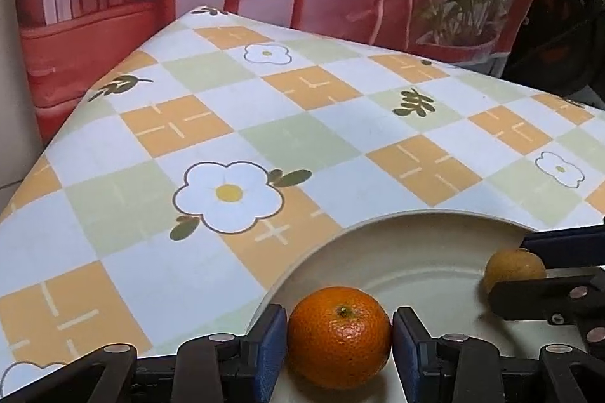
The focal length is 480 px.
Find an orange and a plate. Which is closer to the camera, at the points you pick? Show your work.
Orange: at (340, 332), depth ≈ 14.7 cm
Plate: at (425, 261), depth ≈ 21.4 cm
Depths: 14.7 < 21.4
Closer: orange
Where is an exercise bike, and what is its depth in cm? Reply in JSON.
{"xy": [566, 49], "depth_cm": 125.3}
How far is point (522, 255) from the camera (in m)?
0.205
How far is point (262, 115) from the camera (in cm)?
30.4
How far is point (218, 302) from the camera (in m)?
0.195
